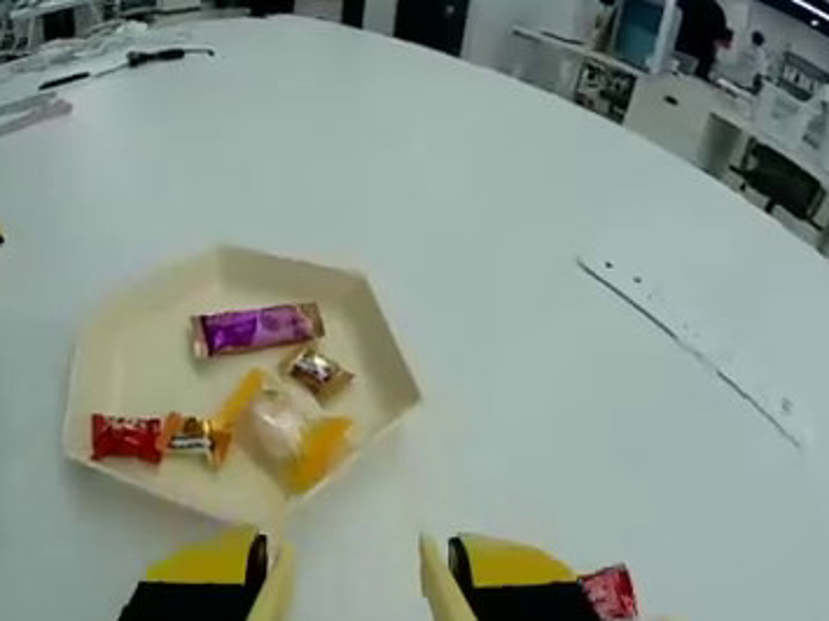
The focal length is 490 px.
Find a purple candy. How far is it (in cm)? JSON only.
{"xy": [255, 325], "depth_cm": 31.0}
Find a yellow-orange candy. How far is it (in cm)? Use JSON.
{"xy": [279, 433], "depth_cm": 24.6}
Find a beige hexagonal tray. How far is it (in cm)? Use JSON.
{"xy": [127, 377], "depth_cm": 28.8}
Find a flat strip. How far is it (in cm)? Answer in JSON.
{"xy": [699, 353], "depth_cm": 36.7}
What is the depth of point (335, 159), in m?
0.562
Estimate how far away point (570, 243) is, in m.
0.476
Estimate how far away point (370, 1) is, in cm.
289.0
